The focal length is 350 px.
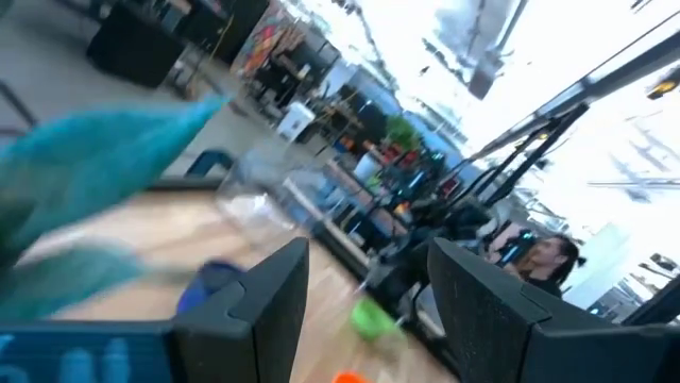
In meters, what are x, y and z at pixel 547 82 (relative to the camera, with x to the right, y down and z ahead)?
(2.320, -1.263, 3.854)

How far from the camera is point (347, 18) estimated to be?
4.888 meters

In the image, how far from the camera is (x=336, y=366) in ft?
1.526

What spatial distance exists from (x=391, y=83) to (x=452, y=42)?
955 mm

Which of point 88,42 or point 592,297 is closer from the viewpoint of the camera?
point 88,42

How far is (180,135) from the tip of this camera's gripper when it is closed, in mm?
110

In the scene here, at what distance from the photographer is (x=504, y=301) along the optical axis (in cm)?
6.7

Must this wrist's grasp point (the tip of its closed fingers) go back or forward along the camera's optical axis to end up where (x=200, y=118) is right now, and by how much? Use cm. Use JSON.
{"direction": "forward", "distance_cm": 5.6}

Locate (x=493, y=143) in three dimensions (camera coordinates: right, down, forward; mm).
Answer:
(1963, -665, 4454)

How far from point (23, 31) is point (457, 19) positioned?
4269 millimetres

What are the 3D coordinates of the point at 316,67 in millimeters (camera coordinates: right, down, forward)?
(-392, -1892, 5134)

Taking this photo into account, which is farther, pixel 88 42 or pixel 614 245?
pixel 614 245

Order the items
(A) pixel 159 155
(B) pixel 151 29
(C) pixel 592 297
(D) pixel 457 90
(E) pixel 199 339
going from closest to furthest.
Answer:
1. (E) pixel 199 339
2. (A) pixel 159 155
3. (B) pixel 151 29
4. (C) pixel 592 297
5. (D) pixel 457 90

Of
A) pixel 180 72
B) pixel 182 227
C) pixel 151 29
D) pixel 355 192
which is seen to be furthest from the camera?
pixel 180 72

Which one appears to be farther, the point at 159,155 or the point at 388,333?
the point at 388,333

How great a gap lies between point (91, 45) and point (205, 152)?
3101mm

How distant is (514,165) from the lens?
2.667 metres

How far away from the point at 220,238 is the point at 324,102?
4915mm

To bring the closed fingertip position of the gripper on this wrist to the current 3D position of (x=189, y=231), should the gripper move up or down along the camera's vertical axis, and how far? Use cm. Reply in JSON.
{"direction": "down", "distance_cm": 3.2}

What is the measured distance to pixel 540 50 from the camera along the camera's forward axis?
3.635m

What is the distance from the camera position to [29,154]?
5.63 inches

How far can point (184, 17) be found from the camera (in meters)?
3.531

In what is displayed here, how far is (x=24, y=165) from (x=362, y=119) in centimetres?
516.1

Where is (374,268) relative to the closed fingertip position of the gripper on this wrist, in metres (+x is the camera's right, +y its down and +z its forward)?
(0.064, 0.153, 0.690)

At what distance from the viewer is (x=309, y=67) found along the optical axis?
5.147m

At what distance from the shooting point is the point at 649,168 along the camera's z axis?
3.592 metres

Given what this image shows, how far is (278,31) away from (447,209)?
5.189m
